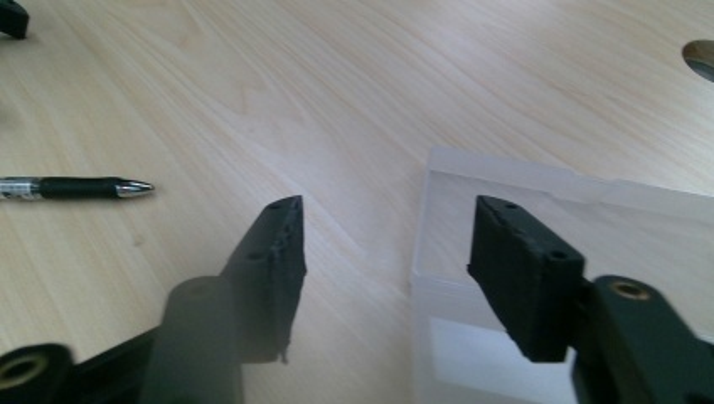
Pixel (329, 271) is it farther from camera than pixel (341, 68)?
no
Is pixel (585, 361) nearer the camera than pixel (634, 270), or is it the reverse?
Pixel (585, 361).
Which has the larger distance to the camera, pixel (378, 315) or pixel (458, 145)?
That's pixel (458, 145).
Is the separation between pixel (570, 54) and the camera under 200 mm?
no
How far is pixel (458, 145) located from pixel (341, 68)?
About 96 mm apart.
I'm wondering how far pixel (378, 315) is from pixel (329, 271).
Approximately 31 mm.
